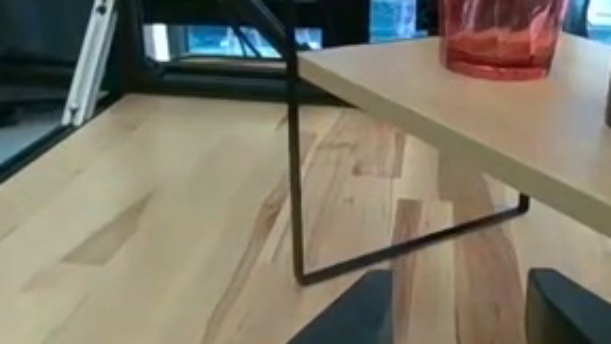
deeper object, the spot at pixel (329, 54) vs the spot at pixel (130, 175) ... The spot at pixel (130, 175)
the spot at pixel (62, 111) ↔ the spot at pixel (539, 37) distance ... 55 centimeters
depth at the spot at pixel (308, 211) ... 54 centimeters
